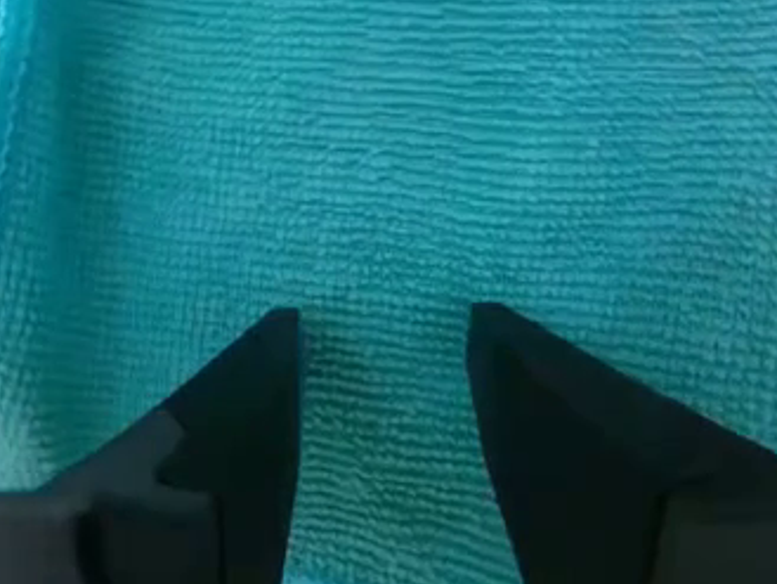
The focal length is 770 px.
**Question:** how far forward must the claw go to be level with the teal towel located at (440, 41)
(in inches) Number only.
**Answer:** 0.8

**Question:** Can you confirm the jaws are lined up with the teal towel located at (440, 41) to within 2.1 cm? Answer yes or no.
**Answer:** No

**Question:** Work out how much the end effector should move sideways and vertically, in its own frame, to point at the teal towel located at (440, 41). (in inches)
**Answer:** right: 0.4, up: 1.6

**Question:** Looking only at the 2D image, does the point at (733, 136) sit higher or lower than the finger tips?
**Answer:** Higher

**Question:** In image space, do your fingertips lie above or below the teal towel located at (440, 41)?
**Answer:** Below

